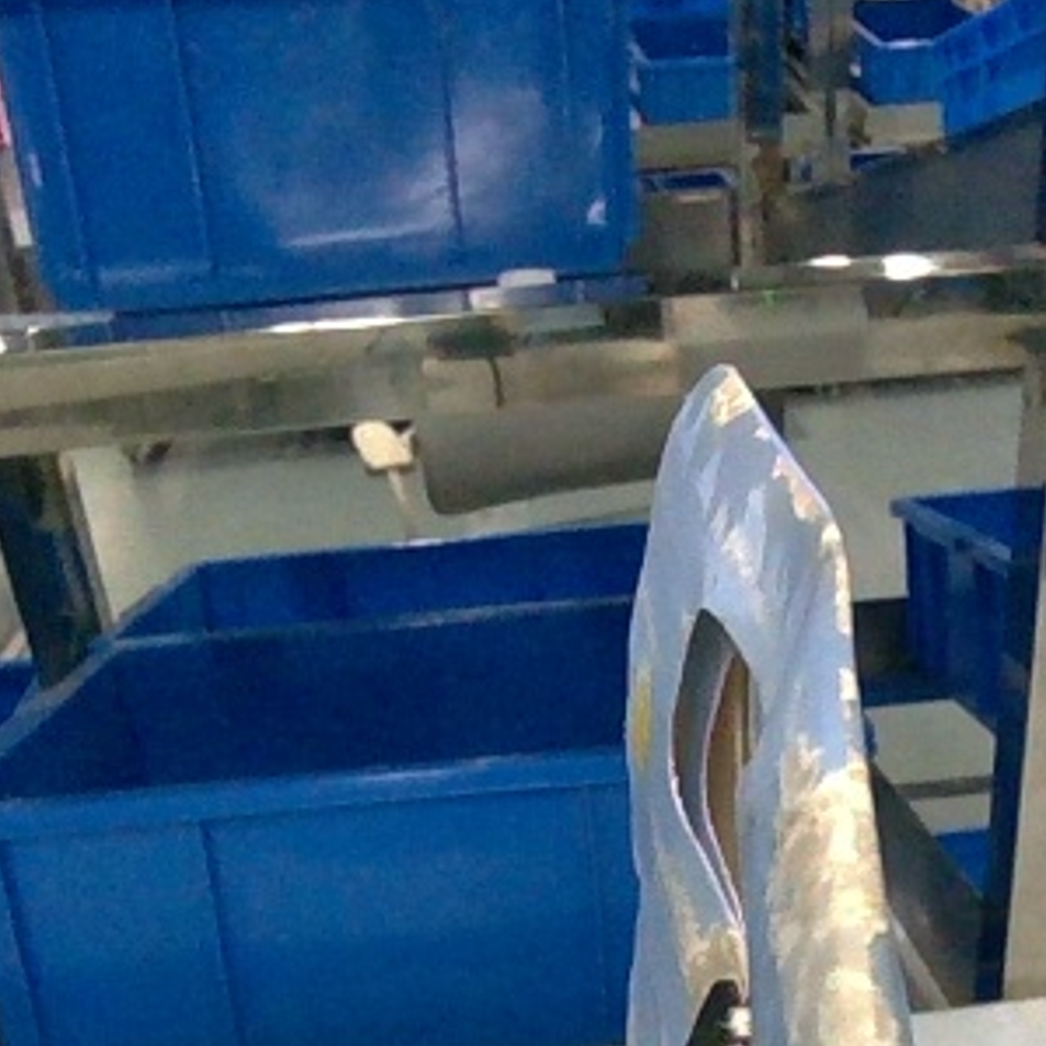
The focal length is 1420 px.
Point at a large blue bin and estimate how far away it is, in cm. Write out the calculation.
Location: (362, 117)
Opposite edges: (20, 144), (627, 97)
Size in the image = √((627 − 20)² + (144 − 97)²) = 609 px
Actual size ≈ 31.1 cm
Distance from the camera = focal length × actual size / size in the image = 1420 × 31.1 / 609 = 72.5 cm
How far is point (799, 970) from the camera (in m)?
0.077
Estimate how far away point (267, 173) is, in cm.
73.6
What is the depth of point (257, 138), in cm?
72.9
